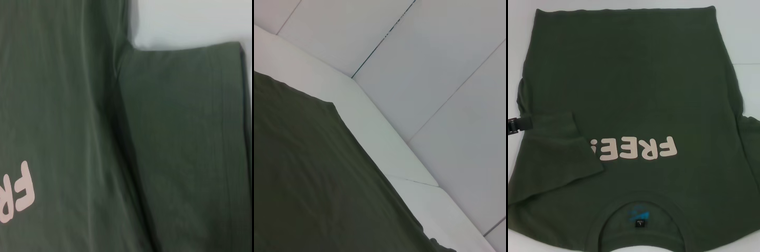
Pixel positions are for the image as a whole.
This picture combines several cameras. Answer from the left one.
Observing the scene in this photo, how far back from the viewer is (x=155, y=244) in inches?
8.88

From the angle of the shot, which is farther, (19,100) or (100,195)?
(19,100)

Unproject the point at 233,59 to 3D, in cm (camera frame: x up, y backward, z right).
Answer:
(4.2, -20.2, 6.7)

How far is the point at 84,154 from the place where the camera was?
0.914ft

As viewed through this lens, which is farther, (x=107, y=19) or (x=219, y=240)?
(x=107, y=19)

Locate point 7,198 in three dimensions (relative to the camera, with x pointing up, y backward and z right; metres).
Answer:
(-0.079, -0.348, -0.129)

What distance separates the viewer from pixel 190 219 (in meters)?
0.211

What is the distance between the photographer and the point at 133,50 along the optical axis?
25.3cm

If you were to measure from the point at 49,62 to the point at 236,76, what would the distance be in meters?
0.194

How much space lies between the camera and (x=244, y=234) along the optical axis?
0.190m

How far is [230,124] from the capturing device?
200 millimetres

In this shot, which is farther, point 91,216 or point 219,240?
point 91,216

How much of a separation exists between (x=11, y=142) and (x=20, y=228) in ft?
0.304

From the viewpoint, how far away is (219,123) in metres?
0.204

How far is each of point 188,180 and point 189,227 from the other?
30mm

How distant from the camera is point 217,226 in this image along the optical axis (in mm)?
200
